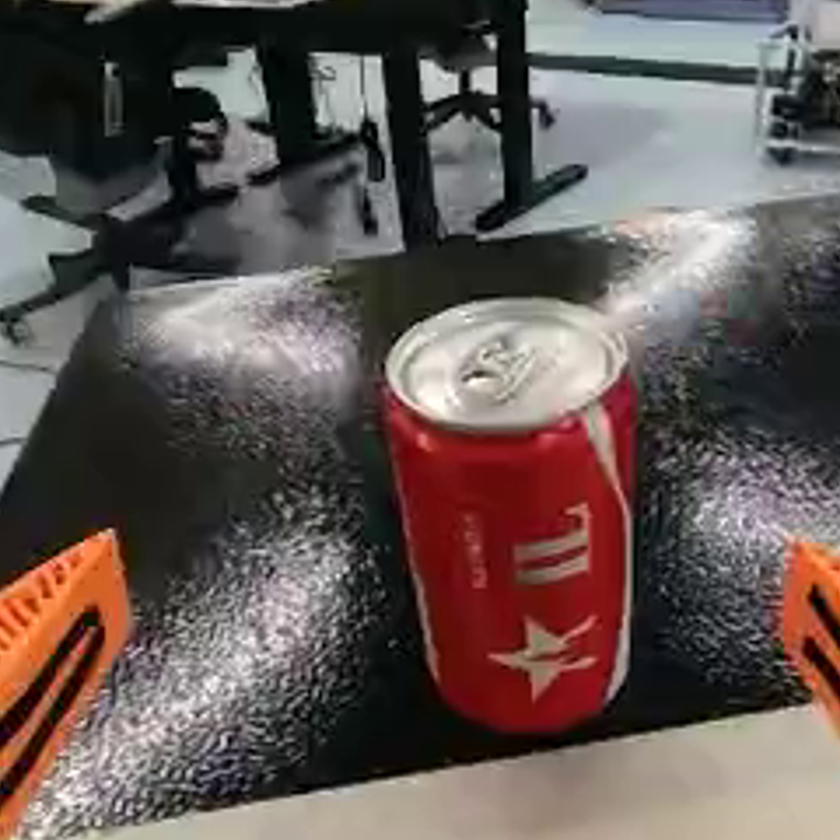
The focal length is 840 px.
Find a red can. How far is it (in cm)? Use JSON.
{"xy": [509, 390], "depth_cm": 18.3}
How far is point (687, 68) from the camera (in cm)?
395.2
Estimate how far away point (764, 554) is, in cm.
28.3
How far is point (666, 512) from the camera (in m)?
0.307
